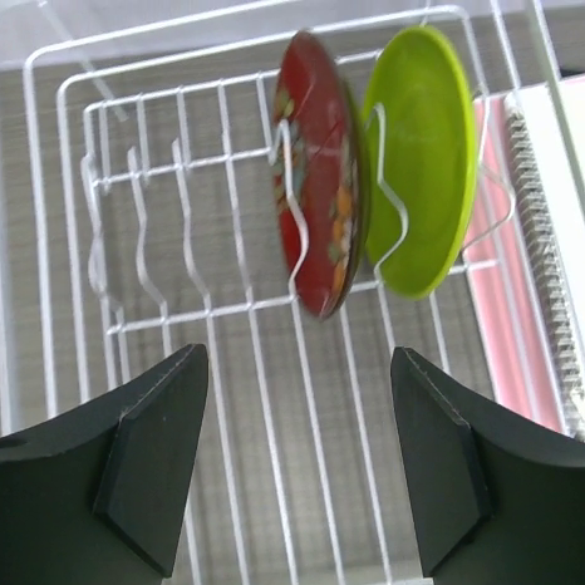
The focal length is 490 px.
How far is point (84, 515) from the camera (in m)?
0.067
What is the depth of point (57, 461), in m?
0.061
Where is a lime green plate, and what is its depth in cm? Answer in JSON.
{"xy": [424, 152], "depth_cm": 25.6}
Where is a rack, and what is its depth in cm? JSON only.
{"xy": [153, 313], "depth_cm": 35.9}
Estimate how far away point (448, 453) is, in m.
0.091
